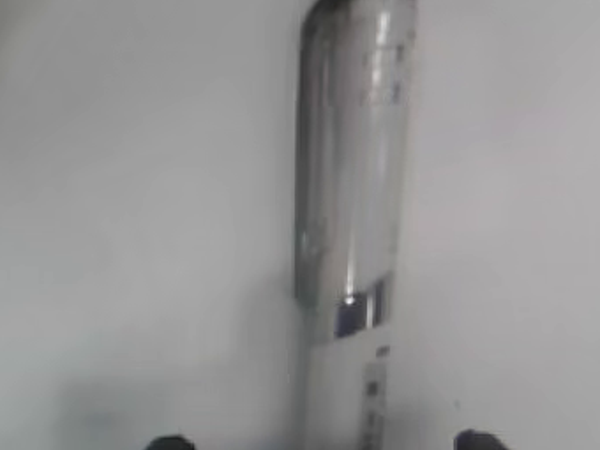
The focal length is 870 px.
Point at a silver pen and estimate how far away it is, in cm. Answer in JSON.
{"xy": [359, 34], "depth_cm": 11.9}
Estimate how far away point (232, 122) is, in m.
0.128
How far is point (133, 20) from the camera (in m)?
0.127
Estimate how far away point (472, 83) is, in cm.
12.5
